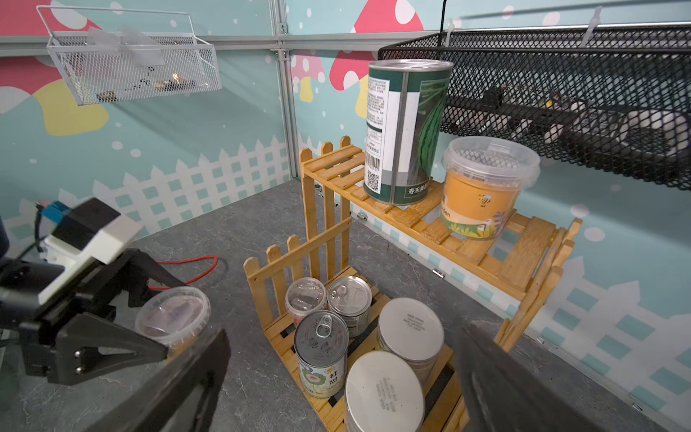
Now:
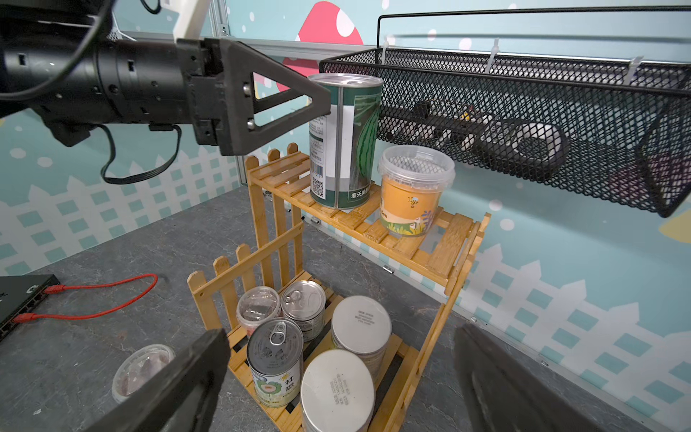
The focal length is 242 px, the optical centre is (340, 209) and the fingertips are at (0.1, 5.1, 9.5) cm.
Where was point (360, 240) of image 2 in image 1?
[417, 239]
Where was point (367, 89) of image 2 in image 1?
[435, 73]
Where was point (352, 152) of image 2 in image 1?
[413, 144]
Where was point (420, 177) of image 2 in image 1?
[496, 172]
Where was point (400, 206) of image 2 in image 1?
[467, 205]
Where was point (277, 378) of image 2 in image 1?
[322, 370]
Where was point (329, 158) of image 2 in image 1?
[387, 150]
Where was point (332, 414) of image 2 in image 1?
[377, 418]
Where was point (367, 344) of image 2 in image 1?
[417, 351]
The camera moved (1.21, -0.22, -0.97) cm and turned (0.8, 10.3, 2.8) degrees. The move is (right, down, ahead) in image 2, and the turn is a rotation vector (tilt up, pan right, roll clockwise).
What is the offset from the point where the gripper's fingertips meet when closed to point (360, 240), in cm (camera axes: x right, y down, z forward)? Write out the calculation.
In image 1: (417, 239)
Lens distortion: small
Corrected for the turn = (417, 239) rotated by (-0.8, -10.3, -2.8) degrees = (373, 239)
Shift in x = 373 − 360 = 13 px
Pixels from centre = 373 − 340 = 33 px
Depth = (focal length × move right − pixels from centre × move ahead) ÷ shift = (242 × 1.21 − 33 × (-0.97)) ÷ 13 = (292.82 − (-32.01)) ÷ 13 = 324.83 ÷ 13 = 25.0 cm
Right of the camera ≈ 2.1 cm
Down from the camera ≈ 3.0 cm
From the fingertips = (right, down, depth) − fingertips = (2.1, 3.0, 25.0) − (0.1, 5.1, 9.5) = (2.0, -2.1, 15.5) cm
If I closed now, would that point be between the fingertips? no
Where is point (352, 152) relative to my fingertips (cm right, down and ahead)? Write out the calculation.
In image 1: (413, 144)
Lens distortion: small, but non-square pixels can throw off triangulation
Estimated depth ≈ 24.3 cm
Right of the camera ≈ 1.2 cm
Down from the camera ≈ -5.3 cm
From the fingertips = (right, down, depth) − fingertips = (1.2, -5.3, 24.3) − (0.1, 5.1, 9.5) = (1.1, -10.4, 14.8) cm
If I closed now, would that point be between the fingertips? no
